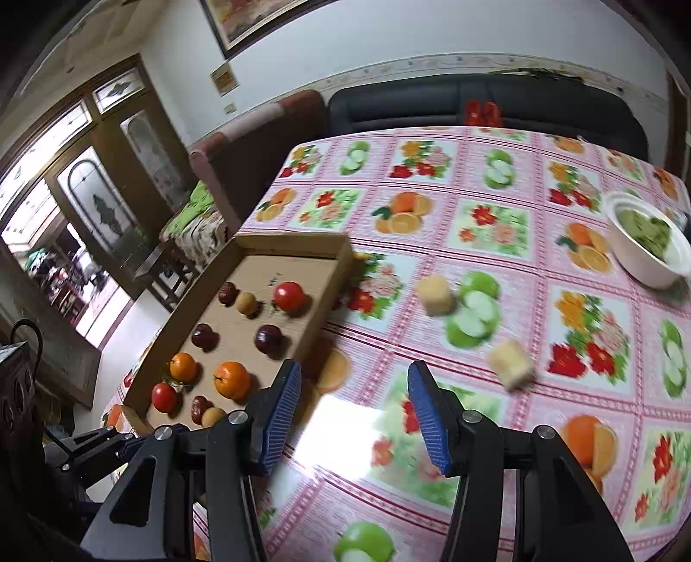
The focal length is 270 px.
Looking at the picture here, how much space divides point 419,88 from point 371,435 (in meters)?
1.500

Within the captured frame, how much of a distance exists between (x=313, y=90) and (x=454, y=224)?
181.3cm

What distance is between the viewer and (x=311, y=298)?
28.7 cm

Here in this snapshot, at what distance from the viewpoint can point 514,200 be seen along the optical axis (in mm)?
291

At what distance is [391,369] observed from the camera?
216 millimetres

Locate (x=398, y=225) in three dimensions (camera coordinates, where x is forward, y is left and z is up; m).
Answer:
(0.327, -0.058, 0.092)

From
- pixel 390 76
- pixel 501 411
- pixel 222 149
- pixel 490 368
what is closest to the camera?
pixel 501 411

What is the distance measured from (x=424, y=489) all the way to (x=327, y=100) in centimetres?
205.0

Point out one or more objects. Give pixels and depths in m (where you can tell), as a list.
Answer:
- white bowl [635, 268]
- tray [341, 260]: 0.271 m

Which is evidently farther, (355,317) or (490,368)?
(355,317)

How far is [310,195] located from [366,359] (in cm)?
31.9

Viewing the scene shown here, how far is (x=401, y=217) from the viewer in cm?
33.4

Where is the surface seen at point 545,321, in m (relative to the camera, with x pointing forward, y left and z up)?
(0.192, -0.172, -0.022)

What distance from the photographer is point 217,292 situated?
352mm

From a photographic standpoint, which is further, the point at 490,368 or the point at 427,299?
the point at 427,299

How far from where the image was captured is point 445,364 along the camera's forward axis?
0.668 ft

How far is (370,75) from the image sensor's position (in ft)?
4.024

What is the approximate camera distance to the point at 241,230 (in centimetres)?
45.7
